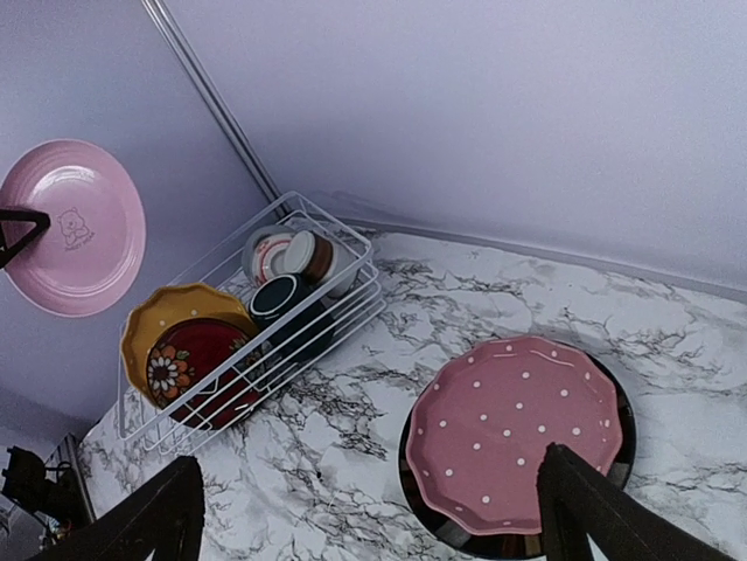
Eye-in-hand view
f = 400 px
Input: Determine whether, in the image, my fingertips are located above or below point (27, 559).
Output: In the image, the fingertips are above point (27, 559).
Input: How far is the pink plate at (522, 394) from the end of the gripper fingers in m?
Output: Looks like 0.302 metres.
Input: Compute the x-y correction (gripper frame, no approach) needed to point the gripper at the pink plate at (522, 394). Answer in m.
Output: It's 0.148 metres right and 0.167 metres down in the gripper's frame.
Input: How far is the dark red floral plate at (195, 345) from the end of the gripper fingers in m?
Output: Looks like 0.441 metres.
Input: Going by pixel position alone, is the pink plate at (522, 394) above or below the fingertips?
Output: In the camera image, the pink plate at (522, 394) is above the fingertips.
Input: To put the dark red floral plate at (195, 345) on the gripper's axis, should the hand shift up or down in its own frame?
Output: Move the gripper down.
